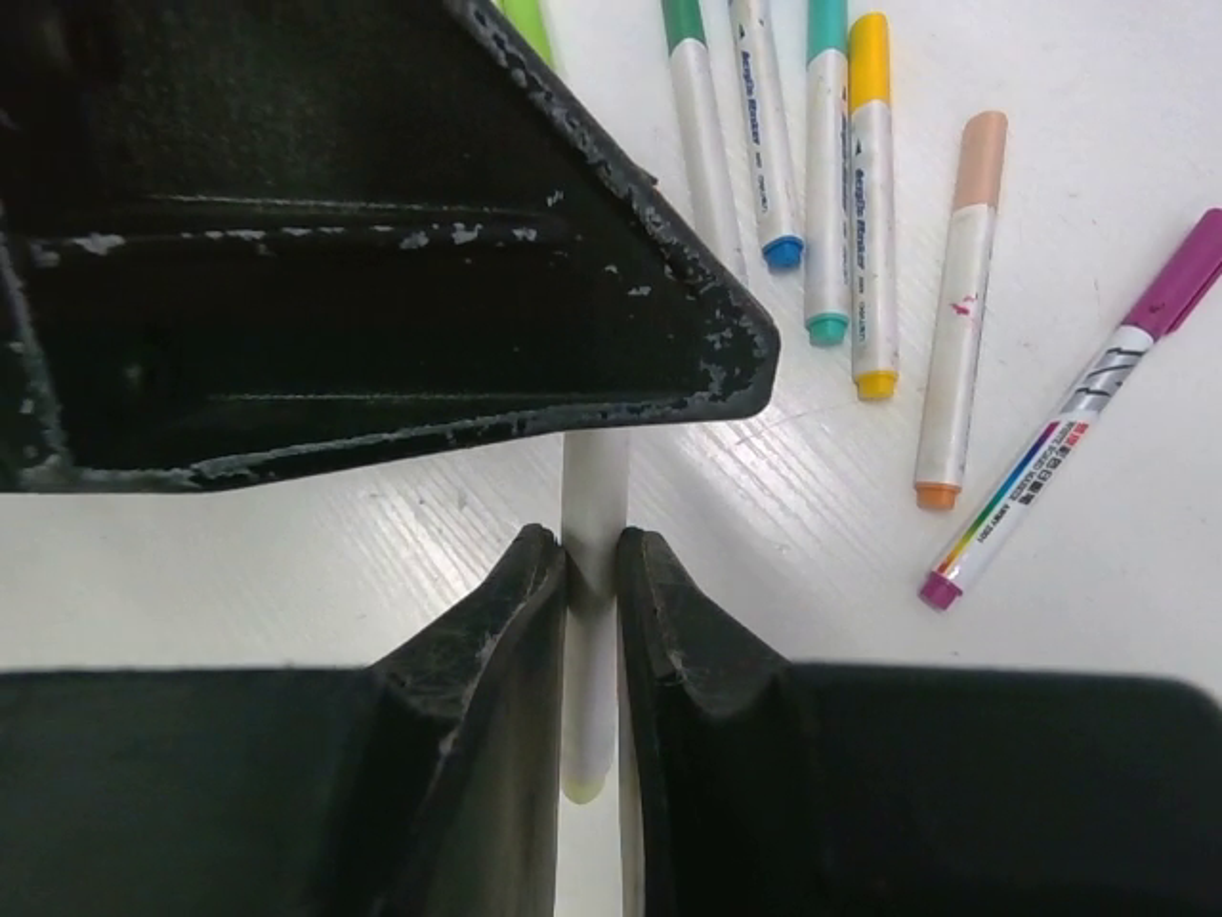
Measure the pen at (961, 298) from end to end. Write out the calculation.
True size ≈ 12.3 cm
Edges: (935, 509), (985, 113)
Size in the image = sqrt((985 - 935)^2 + (509 - 113)^2) = 399 px
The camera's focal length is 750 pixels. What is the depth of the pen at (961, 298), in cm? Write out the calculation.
Distance from the camera = focal length * true size / size in the image = 750 * 12.3 / 399 = 23.1 cm
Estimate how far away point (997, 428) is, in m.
0.226
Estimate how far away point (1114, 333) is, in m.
0.219
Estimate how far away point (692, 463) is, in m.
0.239
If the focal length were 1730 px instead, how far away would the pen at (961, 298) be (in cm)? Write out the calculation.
Distance from the camera = focal length * true size / size in the image = 1730 * 12.3 / 399 = 53.3 cm
